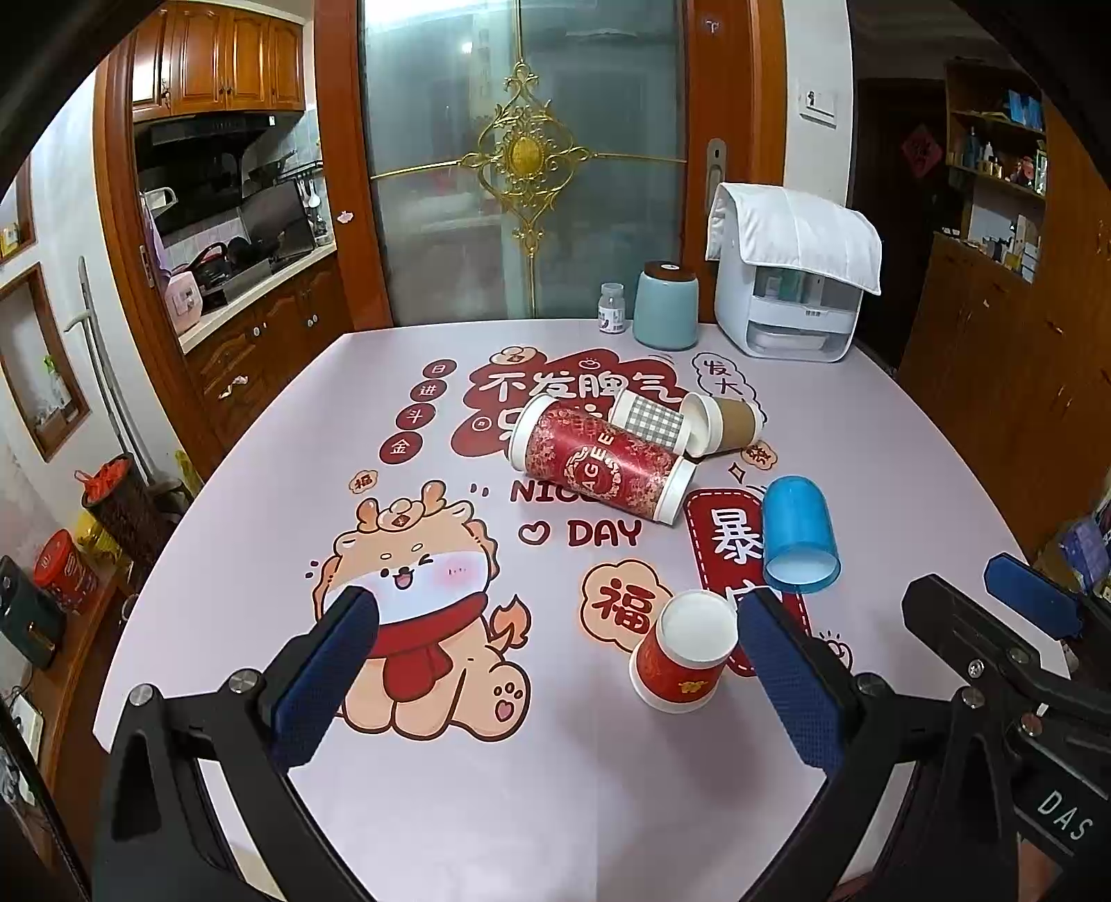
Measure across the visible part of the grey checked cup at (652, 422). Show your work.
True span ≈ 8.7 cm
Edges: (613, 405), (688, 438)
Apparent span = √((688 − 613)² + (438 − 405)²) = 82 px
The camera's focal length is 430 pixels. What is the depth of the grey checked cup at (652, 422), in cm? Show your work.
Depth = focal length × true span ÷ apparent span = 430 × 8.7 ÷ 82 = 45.6 cm
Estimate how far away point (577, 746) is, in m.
0.254
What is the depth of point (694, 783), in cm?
22.5
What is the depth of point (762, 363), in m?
0.660
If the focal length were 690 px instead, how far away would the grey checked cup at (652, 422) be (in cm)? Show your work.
Depth = focal length × true span ÷ apparent span = 690 × 8.7 ÷ 82 = 73.2 cm
